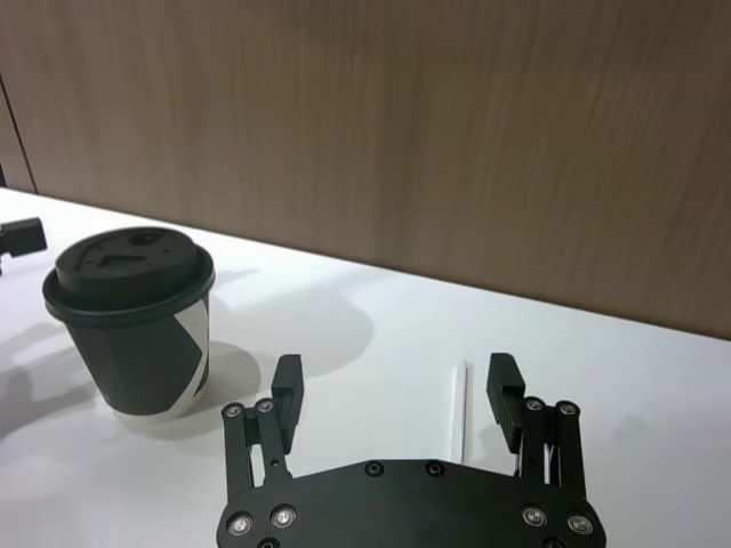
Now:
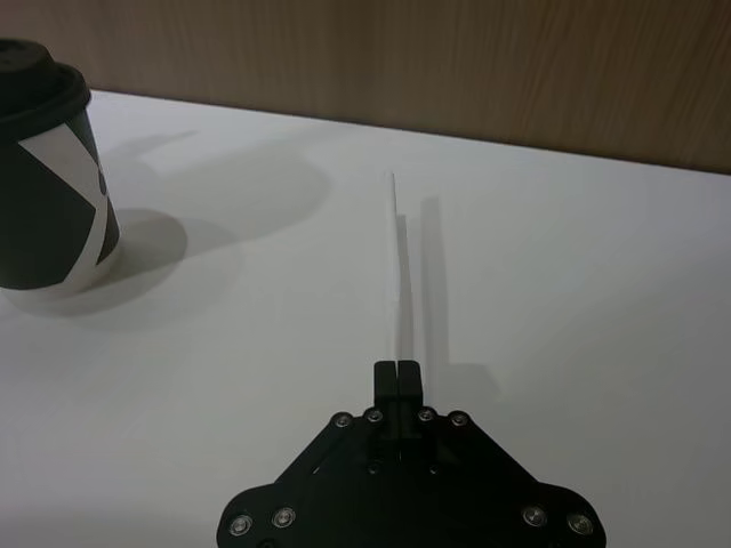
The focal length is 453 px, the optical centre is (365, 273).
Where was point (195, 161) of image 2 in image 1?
[261, 298]
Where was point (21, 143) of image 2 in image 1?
[175, 315]
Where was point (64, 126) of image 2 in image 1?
[200, 300]
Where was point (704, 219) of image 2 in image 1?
[686, 377]
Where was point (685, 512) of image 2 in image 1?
out of view
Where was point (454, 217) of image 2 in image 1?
[477, 364]
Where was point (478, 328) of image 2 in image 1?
[501, 470]
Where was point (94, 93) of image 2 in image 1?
[171, 226]
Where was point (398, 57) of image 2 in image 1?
[431, 224]
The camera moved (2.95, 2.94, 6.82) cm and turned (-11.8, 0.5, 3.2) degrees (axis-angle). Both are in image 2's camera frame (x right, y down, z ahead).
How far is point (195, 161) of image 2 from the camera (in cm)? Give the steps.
Same point in image 1: (261, 298)
Lens distortion: small
Without the rotation = (261, 298) rotated by (11.8, -0.5, -3.2) degrees = (255, 210)
Parallax in x = 255 - 195 = 60 px
Pixels from centre = 255 - 365 = -110 px
Depth = (focal length * move right - pixels from centre * move ahead) / parallax = (453 * 2.95 - (-110) * 6.82) / 60 = (1336.35 - (-750.2)) / 60 = 2086.55 / 60 = 34.8 cm
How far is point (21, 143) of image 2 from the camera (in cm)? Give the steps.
Same point in image 1: (175, 315)
Lens distortion: small
Without the rotation = (175, 315) rotated by (11.8, -0.5, -3.2) degrees = (170, 232)
Parallax in x = 170 - 21 = 149 px
Pixels from centre = 170 - 365 = -195 px
Depth = (focal length * move right - pixels from centre * move ahead) / parallax = (453 * 2.95 - (-195) * 6.82) / 149 = (1336.35 - (-1329.9)) / 149 = 2666.25 / 149 = 17.9 cm
